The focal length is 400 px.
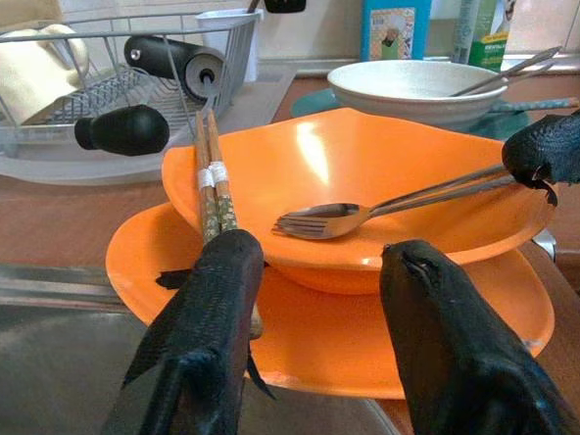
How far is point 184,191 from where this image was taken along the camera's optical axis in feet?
0.637

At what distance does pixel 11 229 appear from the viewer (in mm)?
297

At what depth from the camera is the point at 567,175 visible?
0.133 m

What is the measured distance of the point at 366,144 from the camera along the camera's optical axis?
0.285 meters

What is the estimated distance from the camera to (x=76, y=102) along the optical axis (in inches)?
16.70

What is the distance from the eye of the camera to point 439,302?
7.2 cm

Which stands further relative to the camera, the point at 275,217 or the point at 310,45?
the point at 310,45

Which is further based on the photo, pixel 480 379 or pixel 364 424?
pixel 364 424

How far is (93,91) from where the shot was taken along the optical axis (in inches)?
17.37

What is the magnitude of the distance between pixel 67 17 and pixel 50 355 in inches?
22.45

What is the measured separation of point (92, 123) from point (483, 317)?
1.175ft

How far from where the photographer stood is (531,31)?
67.1 centimetres

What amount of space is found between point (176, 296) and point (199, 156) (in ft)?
0.479

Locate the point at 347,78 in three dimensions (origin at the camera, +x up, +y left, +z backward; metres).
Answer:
(0.147, -0.061, -0.423)

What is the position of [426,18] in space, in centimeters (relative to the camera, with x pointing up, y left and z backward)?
(28.5, -19.5, -56.8)

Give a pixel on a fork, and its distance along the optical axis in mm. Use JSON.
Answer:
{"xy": [326, 219], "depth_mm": 241}

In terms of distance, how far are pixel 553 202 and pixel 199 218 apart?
5.68 inches

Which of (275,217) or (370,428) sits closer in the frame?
(370,428)
